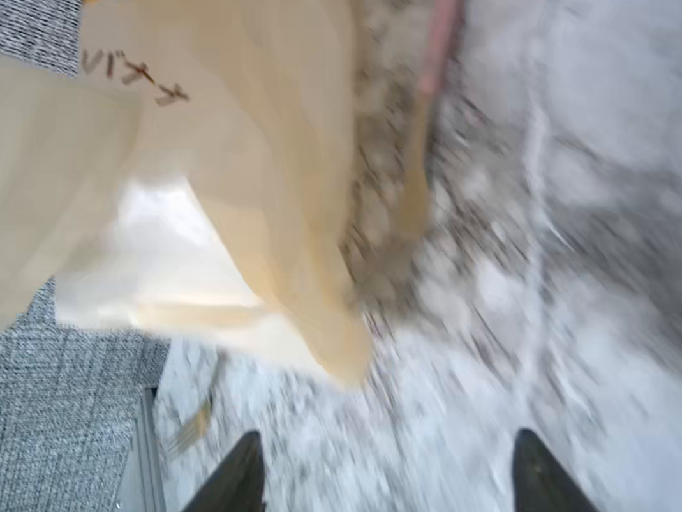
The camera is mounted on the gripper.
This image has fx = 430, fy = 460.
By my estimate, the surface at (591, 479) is 12.7 cm from the camera.
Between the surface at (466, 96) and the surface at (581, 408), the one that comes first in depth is the surface at (581, 408).
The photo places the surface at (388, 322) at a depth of 21.7 cm.
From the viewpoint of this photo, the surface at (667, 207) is 11.4 cm away.
